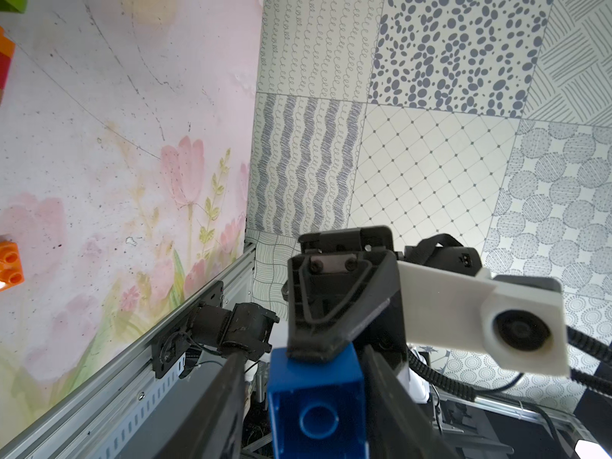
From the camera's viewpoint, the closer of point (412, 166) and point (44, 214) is point (44, 214).
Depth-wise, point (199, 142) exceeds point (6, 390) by 20.0 centimetres.
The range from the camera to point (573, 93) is 52.3 centimetres.
